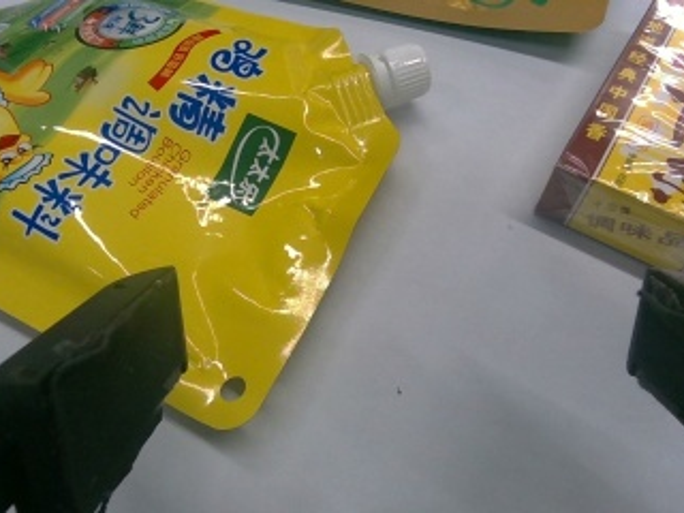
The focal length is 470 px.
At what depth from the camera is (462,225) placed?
6.62 inches

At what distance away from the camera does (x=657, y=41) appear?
0.181 meters

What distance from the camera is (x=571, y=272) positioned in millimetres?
157

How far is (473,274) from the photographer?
158mm

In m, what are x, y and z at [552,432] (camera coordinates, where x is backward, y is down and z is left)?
(-0.131, 0.051, -0.061)

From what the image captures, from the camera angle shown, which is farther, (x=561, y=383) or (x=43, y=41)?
(x=43, y=41)

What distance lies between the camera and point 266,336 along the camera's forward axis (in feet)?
0.449

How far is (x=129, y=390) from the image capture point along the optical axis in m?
0.069

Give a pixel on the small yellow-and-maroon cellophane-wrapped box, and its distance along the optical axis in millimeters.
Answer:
[674,161], 149 millimeters

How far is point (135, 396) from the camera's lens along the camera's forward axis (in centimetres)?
7.1

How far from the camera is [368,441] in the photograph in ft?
0.434

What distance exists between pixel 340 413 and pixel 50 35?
0.184m

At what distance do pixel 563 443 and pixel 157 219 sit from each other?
0.455 feet

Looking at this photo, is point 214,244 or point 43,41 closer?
point 214,244

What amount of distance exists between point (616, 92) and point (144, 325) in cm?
17.7

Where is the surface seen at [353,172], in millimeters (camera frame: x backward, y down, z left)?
(-163, -29, -4)

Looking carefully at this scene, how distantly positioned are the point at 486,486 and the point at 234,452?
7.1cm

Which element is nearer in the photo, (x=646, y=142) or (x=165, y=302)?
(x=165, y=302)
